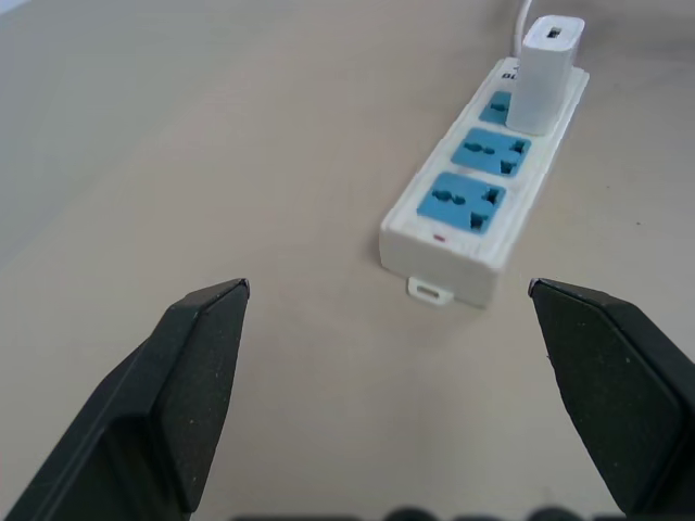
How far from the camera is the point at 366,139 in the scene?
0.297 metres

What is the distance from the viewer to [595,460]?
0.077 metres

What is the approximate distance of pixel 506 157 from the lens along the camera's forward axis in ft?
0.703

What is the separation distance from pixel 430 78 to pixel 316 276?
8.04 inches

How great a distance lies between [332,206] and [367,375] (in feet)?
0.363

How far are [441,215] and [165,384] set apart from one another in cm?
15.5

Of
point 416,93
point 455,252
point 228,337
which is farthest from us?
point 416,93

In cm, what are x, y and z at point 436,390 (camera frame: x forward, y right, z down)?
(18.3, 3.8, 5.4)

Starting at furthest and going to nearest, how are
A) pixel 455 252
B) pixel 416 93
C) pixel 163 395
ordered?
pixel 416 93 > pixel 455 252 > pixel 163 395

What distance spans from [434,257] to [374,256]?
4.6 cm

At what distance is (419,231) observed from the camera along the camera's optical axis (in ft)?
0.627

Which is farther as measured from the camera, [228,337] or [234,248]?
[234,248]

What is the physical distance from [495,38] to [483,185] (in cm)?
23.1

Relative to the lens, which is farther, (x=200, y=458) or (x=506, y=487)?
(x=506, y=487)

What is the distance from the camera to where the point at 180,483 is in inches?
2.56

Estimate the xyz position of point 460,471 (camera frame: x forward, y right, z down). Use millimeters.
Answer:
(155, 41, 76)

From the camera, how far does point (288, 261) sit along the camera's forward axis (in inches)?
9.36

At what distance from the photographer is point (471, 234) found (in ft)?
0.616

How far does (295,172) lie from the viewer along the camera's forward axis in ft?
0.933

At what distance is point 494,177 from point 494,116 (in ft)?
0.166

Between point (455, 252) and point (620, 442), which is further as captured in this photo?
point (455, 252)

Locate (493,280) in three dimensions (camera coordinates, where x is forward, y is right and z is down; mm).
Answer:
(186, 63, 8)

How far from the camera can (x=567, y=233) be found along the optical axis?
230 millimetres
